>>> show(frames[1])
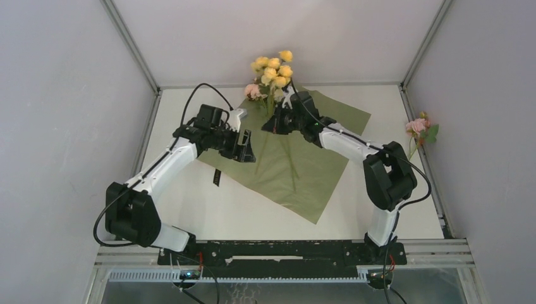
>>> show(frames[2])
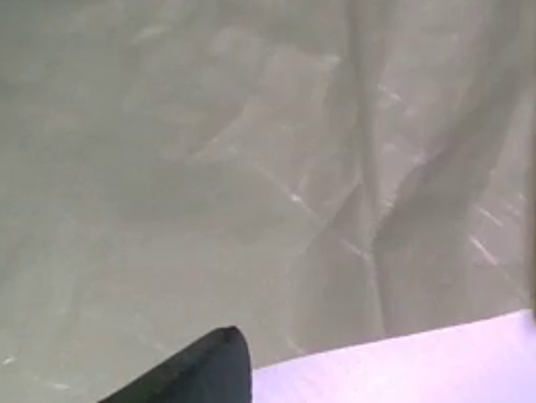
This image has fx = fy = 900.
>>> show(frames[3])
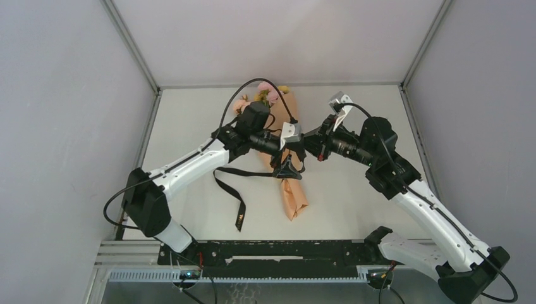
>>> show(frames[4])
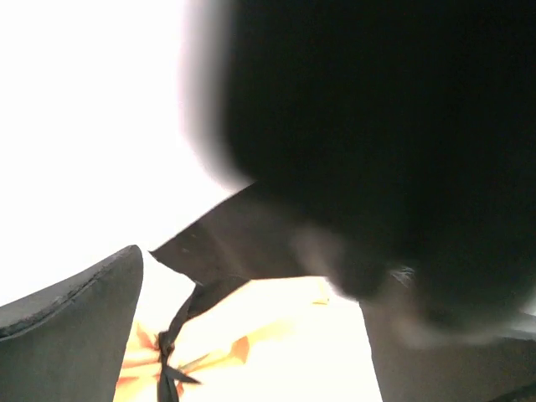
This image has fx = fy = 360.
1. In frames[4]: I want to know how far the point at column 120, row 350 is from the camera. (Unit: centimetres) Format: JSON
{"result_cm": 11.7}
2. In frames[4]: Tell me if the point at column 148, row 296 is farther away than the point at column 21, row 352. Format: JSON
{"result": true}
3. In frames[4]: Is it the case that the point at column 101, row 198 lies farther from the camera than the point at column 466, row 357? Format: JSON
{"result": true}
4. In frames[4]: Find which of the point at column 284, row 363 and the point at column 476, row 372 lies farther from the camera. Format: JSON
{"result": "point at column 284, row 363"}
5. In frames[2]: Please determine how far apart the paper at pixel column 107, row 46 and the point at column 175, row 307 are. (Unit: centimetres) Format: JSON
{"result_cm": 7.7}
